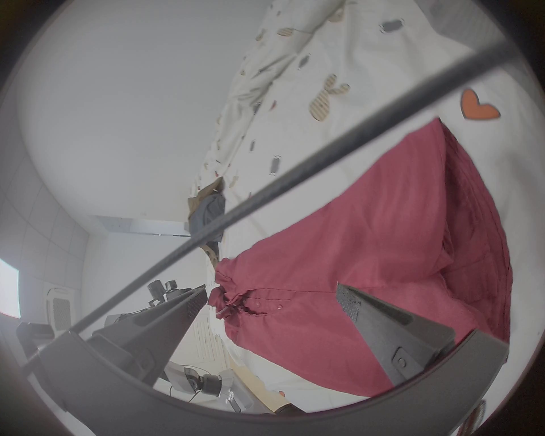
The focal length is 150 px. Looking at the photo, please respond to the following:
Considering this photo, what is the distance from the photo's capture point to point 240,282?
33.6 cm

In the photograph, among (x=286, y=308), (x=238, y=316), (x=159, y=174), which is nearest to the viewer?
(x=286, y=308)

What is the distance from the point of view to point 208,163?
97.1cm

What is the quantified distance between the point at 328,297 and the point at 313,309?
1.20 inches

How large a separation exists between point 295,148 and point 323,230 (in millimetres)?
162

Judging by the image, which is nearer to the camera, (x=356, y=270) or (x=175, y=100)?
(x=356, y=270)

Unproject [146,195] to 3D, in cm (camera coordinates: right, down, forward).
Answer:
(-152.6, -27.0, 144.0)

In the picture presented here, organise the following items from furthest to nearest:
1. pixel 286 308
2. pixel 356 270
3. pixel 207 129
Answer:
pixel 207 129, pixel 286 308, pixel 356 270

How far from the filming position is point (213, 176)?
967mm

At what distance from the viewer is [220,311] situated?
0.36 m

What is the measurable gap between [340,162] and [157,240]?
13.622 feet

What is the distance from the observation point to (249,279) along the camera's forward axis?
0.29 m

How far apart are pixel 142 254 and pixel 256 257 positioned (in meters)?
3.78

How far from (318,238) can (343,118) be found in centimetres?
15.9

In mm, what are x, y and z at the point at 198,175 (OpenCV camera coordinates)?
(-652, -379, 1207)

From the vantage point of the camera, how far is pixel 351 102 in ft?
0.48

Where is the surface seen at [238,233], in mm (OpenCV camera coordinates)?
(-106, 50, 467)

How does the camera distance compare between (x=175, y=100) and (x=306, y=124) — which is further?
(x=175, y=100)

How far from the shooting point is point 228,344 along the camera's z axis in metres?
0.48

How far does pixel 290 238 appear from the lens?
0.693 ft

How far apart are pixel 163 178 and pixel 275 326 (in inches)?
66.40

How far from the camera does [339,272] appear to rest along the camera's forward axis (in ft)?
0.45

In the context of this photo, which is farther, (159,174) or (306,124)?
(159,174)
